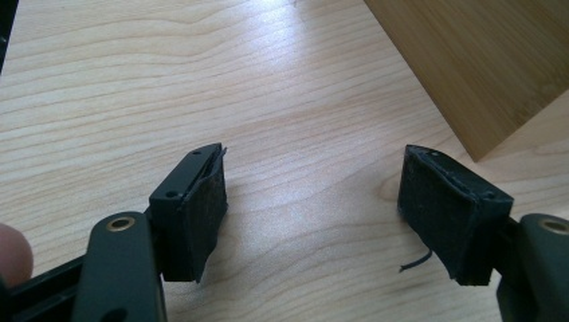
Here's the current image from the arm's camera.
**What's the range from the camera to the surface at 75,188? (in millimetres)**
The camera is 110 mm from the surface at 75,188.

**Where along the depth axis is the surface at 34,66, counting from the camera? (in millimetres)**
It's roughly 138 mm from the lens.

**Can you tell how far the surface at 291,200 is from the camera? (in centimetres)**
Roughly 10.8 cm.

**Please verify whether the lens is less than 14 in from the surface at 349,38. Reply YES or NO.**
YES.

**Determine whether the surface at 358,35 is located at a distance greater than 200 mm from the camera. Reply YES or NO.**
NO.

